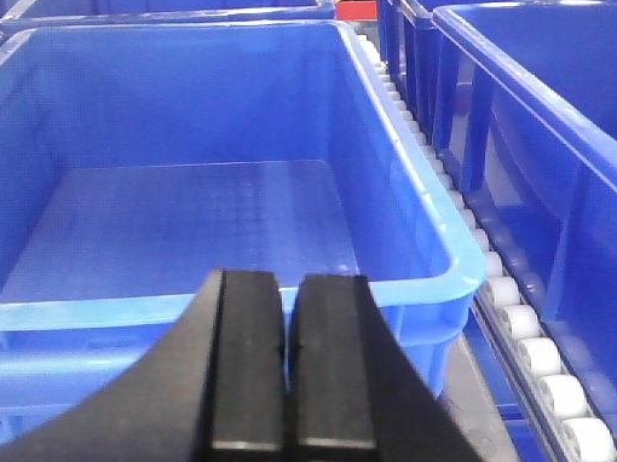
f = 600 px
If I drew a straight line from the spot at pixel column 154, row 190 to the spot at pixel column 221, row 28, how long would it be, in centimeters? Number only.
17.7
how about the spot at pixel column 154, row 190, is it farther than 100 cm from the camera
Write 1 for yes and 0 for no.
0
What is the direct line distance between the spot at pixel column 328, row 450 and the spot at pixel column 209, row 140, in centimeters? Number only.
57.3
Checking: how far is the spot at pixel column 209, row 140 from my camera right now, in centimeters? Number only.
62.7
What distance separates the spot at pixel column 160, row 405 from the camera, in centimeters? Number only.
7.5
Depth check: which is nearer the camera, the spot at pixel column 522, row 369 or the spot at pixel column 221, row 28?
spot at pixel column 522, row 369
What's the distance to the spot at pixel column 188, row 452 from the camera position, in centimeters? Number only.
6.5
